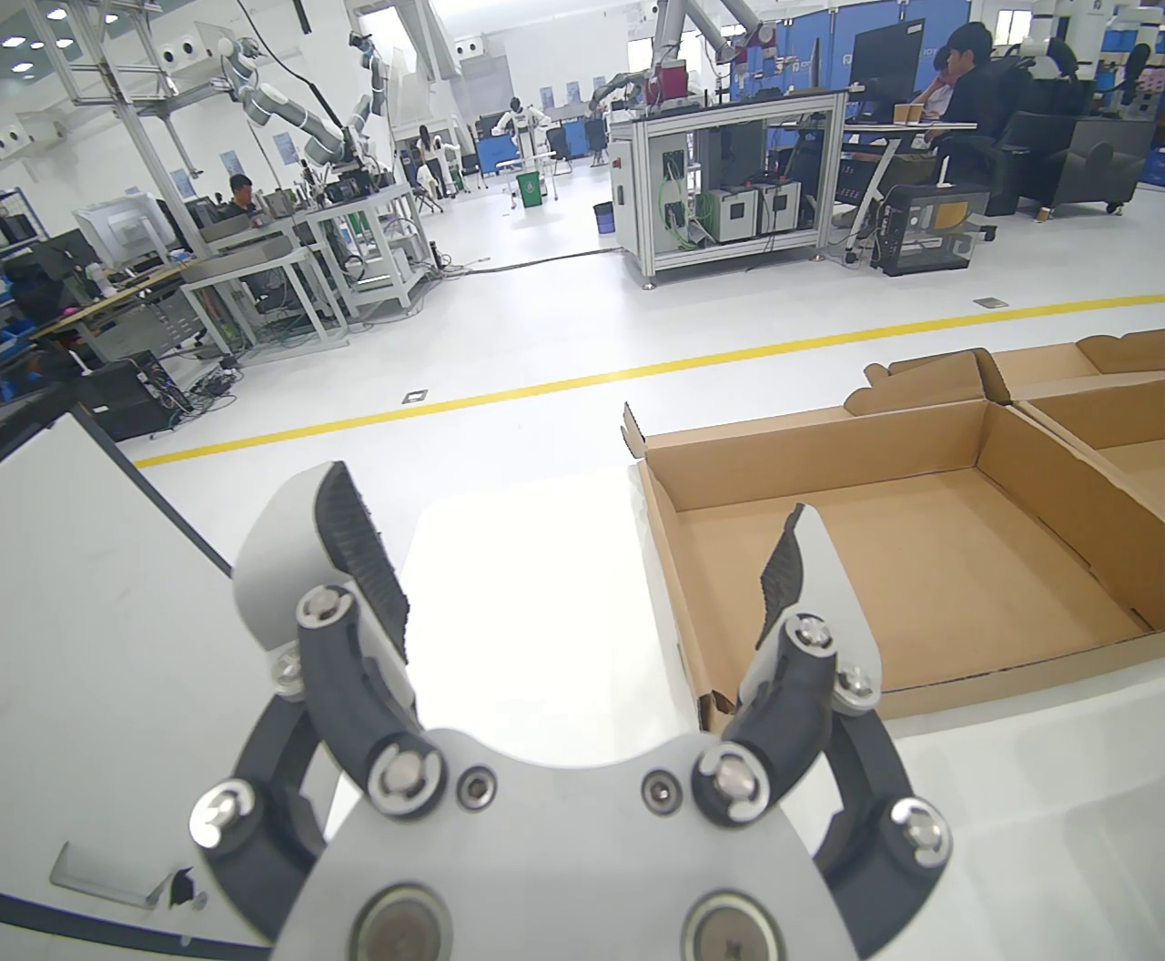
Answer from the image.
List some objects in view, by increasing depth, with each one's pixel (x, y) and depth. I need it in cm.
- open cardboard box: [985, 555]; 31.7 cm
- black monitor: [885, 61]; 212.8 cm
- metal frame workbench: [832, 105]; 233.8 cm
- black computer tower: [130, 397]; 242.6 cm
- blue partition panel: [800, 38]; 248.4 cm
- metal frame workbench: [258, 352]; 336.9 cm
- black monitor: [204, 210]; 341.9 cm
- metal frame workbench: [382, 281]; 351.8 cm
- blue trash bin: [604, 212]; 423.0 cm
- green trash bin: [529, 184]; 577.0 cm
- blue partition panel: [491, 151]; 581.8 cm
- blue partition panel: [577, 143]; 592.8 cm

